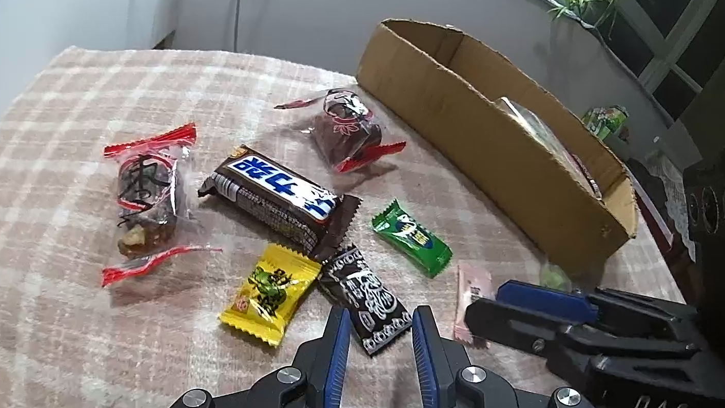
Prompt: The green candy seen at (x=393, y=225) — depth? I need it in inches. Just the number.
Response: 6.7

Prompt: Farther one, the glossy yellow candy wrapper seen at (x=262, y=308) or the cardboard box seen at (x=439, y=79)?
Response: cardboard box

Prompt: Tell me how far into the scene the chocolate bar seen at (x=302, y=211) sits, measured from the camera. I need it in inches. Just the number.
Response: 5.3

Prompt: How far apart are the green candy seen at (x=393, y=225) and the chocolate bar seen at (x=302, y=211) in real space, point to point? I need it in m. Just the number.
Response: 0.054

